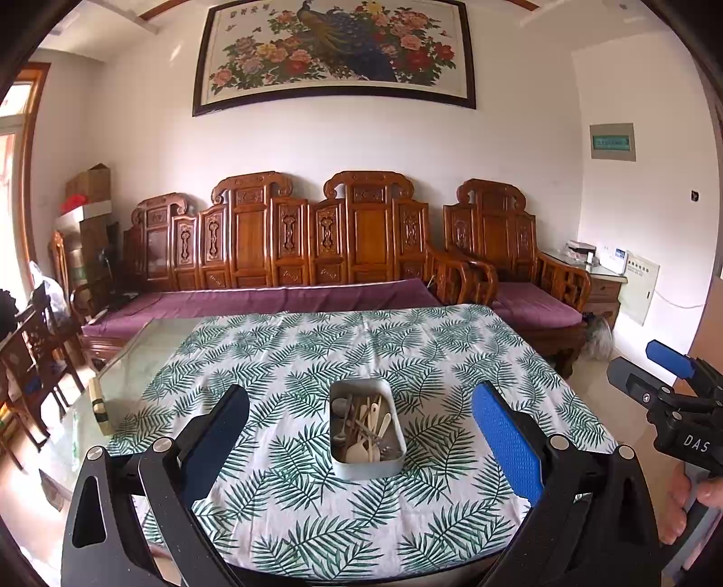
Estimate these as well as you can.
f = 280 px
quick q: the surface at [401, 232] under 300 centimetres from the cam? yep
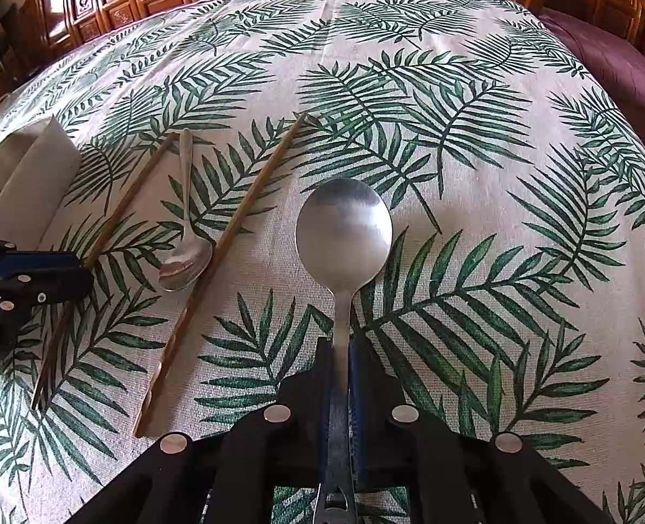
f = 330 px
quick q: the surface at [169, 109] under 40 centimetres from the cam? yep
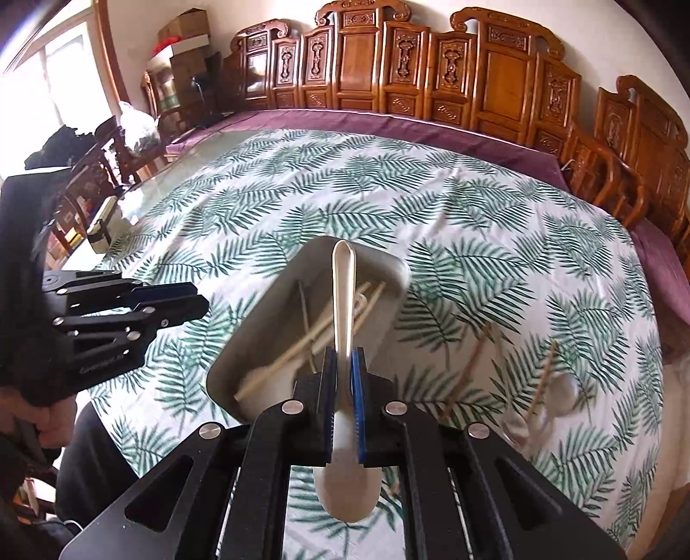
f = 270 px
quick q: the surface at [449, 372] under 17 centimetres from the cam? nope
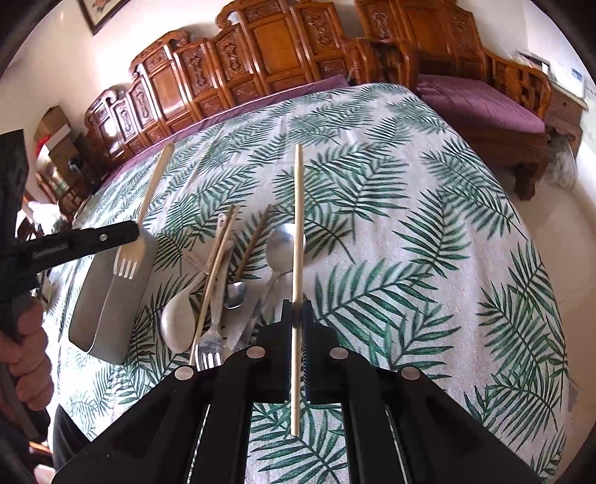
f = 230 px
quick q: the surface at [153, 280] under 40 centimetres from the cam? yep
